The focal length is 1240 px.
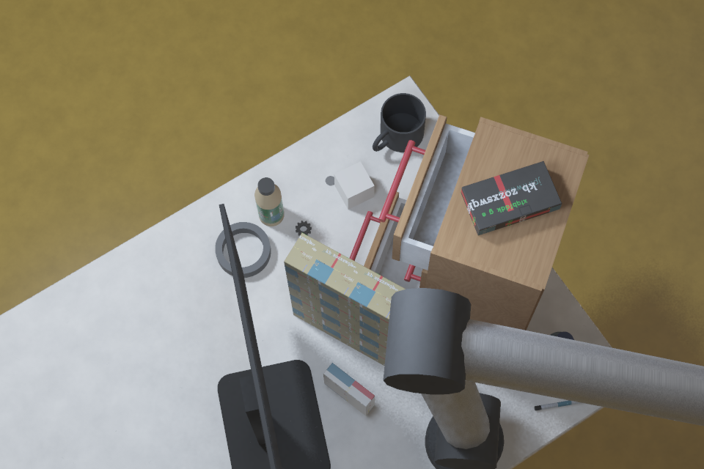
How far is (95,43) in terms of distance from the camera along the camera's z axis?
138.98 inches

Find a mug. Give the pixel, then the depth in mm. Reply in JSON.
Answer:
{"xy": [401, 122], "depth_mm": 2393}

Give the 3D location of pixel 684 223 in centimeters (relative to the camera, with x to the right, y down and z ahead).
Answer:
(89.2, -3.0, 332.7)

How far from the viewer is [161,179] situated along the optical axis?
11.097 feet

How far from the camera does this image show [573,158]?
6.041ft

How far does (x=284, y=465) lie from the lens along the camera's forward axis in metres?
2.159

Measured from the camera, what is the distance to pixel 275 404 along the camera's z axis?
219.6 cm

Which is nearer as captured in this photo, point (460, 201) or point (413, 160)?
point (460, 201)

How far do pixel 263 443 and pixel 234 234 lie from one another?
399mm

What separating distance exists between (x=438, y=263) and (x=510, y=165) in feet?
0.594

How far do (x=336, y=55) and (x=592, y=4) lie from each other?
29.63 inches

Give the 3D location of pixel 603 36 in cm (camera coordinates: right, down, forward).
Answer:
(71.6, -56.4, 352.6)

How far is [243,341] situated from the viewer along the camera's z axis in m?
2.247

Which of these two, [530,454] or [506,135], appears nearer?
[506,135]

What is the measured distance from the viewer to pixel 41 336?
225.3 cm

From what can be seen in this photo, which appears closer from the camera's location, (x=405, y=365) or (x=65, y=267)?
(x=405, y=365)

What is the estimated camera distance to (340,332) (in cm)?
218.6

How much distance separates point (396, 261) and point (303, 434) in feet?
1.183
